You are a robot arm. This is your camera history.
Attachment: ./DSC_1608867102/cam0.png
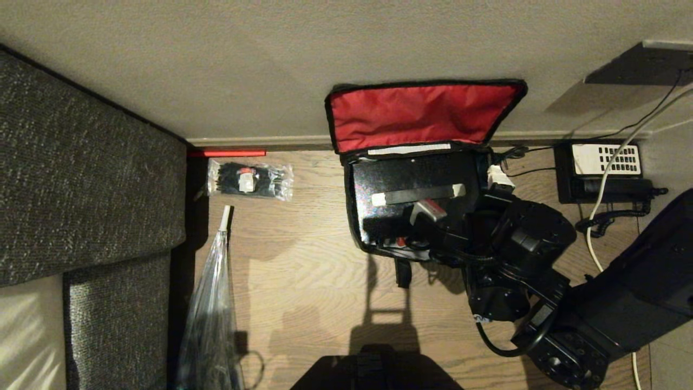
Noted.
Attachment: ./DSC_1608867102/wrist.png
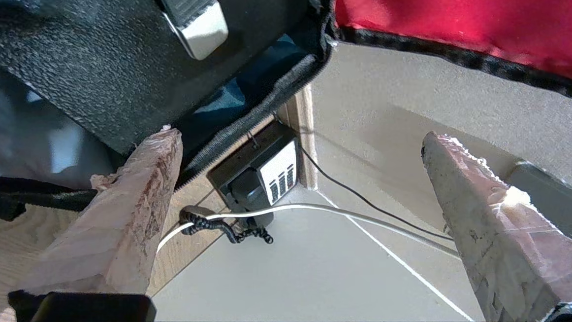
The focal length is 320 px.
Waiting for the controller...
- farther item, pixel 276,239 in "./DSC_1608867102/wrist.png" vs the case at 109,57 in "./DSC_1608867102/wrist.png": pixel 276,239 in "./DSC_1608867102/wrist.png"
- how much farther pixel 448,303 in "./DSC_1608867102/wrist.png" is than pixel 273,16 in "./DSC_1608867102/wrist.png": 14.1 inches
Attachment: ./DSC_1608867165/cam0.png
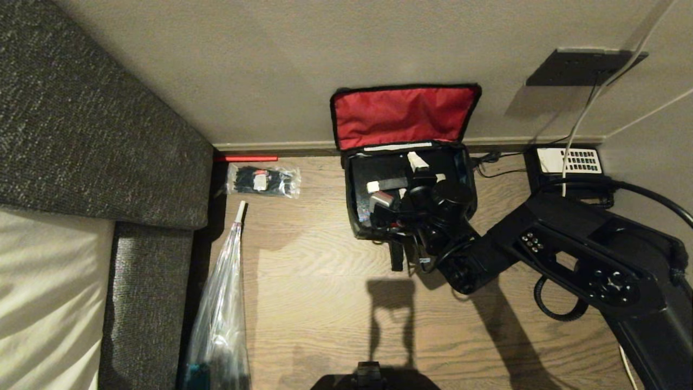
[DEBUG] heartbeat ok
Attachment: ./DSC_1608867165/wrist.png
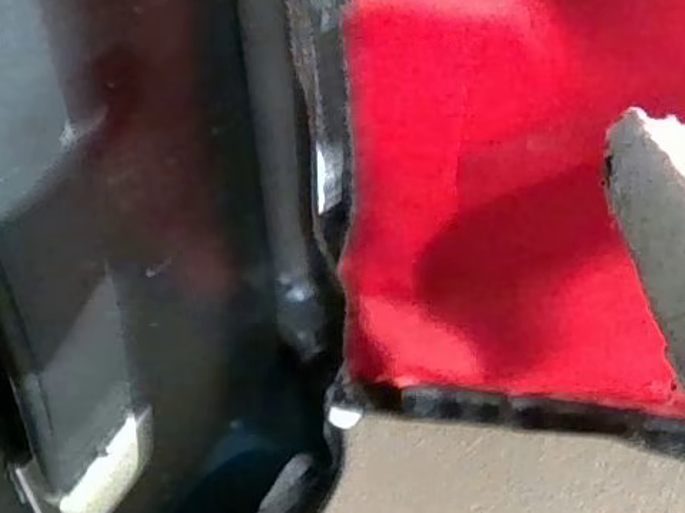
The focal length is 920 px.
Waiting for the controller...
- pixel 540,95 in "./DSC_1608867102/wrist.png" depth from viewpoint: 9.1 inches
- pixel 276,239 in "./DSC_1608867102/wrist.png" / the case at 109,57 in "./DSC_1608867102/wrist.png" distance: 22.2 inches
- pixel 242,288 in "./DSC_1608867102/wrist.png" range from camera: 24.8 inches
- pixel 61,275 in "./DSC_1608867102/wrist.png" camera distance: 2.5 inches
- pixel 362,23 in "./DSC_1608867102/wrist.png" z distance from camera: 9.8 inches
